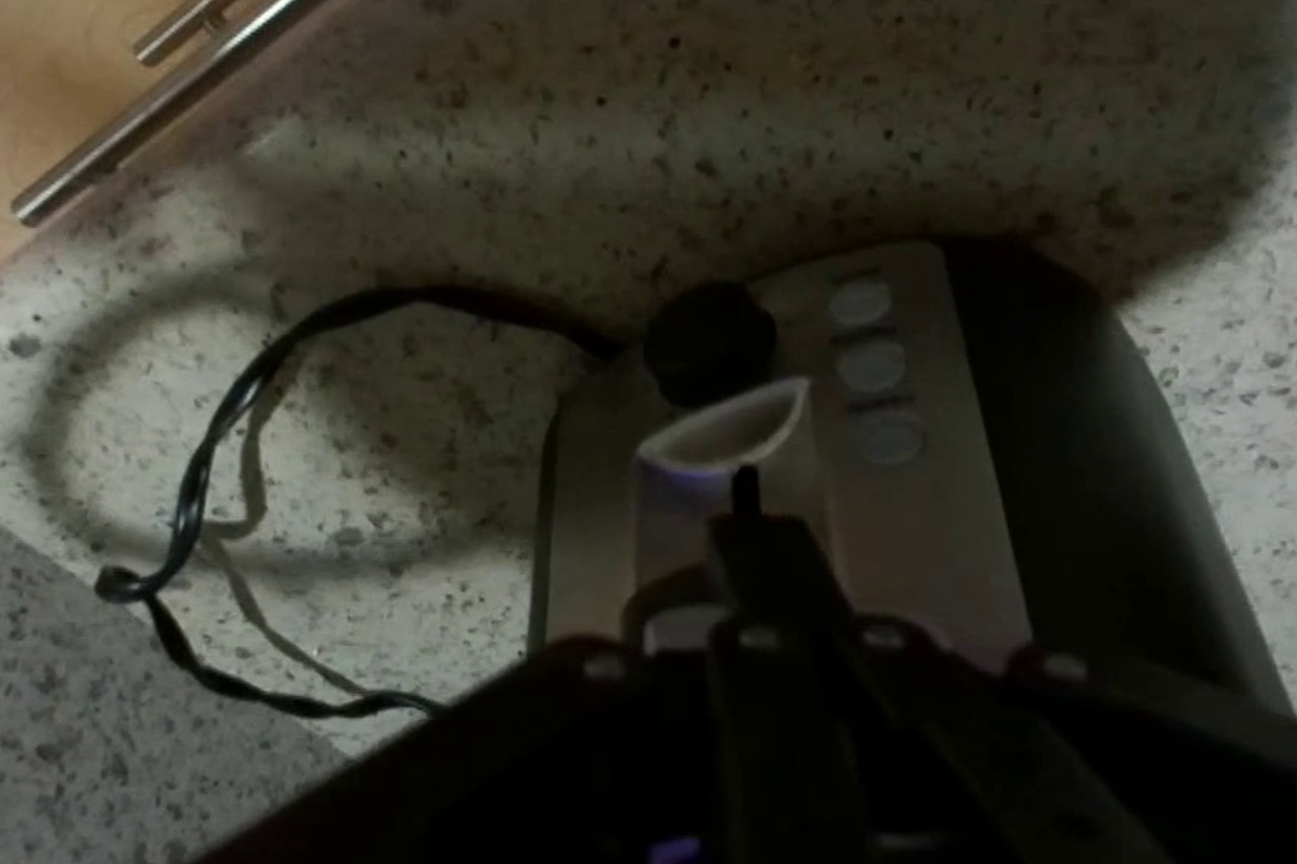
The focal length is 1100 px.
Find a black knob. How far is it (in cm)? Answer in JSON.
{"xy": [708, 333], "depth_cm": 23.8}
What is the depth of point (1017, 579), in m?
0.181
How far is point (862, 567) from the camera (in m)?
0.194
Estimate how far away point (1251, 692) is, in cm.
18.6
